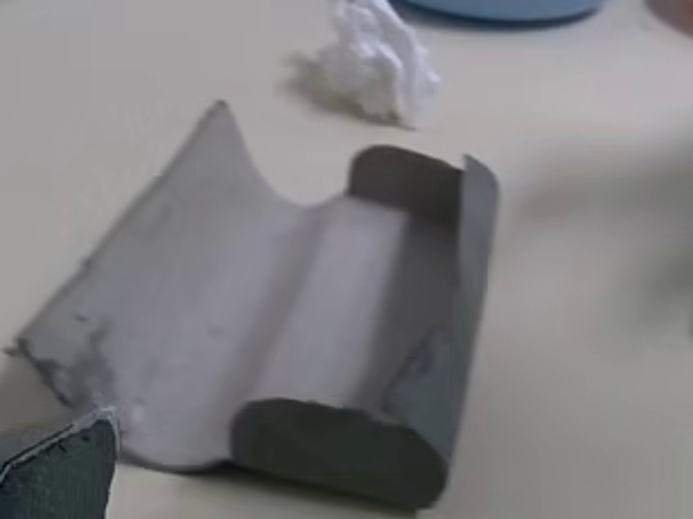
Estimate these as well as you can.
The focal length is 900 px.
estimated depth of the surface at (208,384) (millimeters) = 261
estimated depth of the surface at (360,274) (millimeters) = 319
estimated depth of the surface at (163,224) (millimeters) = 311
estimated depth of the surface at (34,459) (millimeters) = 79
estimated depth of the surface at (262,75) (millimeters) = 465
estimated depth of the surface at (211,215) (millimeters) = 335
